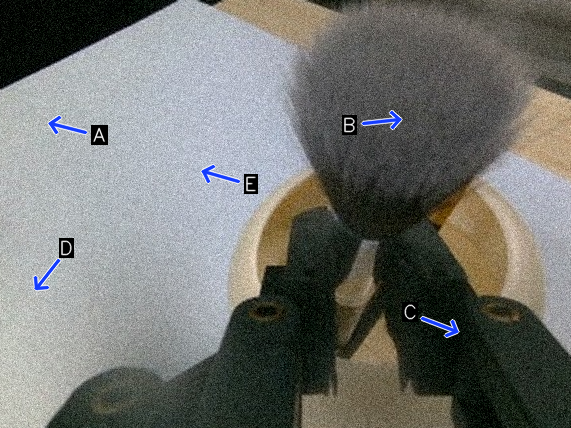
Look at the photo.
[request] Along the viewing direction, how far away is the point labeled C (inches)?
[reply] 2.8
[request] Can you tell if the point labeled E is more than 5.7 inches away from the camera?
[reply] Yes
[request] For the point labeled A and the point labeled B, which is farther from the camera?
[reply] point labeled A
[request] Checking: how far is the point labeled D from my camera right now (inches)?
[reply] 11.0
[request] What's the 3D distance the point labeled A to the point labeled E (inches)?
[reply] 6.8
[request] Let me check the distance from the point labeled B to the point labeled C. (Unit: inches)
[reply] 1.5
